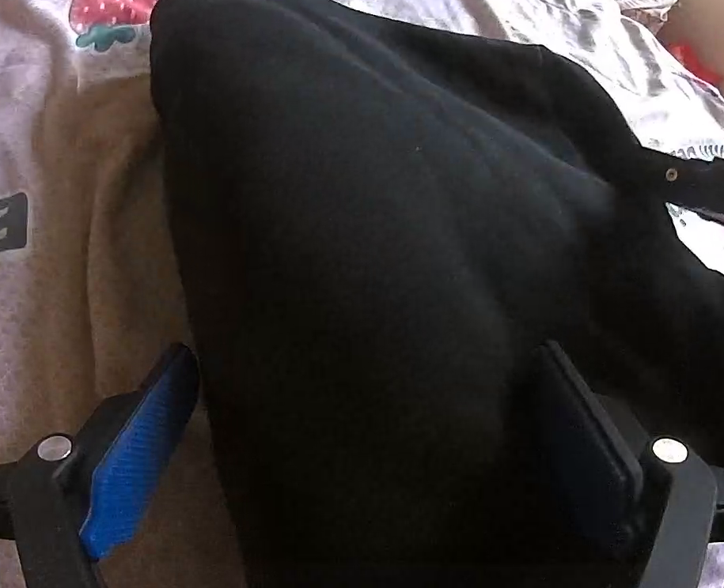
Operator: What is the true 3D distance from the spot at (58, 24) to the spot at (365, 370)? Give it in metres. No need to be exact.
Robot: 0.22 m
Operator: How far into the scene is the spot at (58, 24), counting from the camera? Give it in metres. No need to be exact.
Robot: 0.18 m
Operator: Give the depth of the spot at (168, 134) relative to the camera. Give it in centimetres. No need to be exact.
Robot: 13 cm
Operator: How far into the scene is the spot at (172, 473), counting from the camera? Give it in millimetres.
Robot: 119 mm
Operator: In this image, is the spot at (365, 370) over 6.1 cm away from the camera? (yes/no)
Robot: yes
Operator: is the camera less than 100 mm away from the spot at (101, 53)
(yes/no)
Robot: no
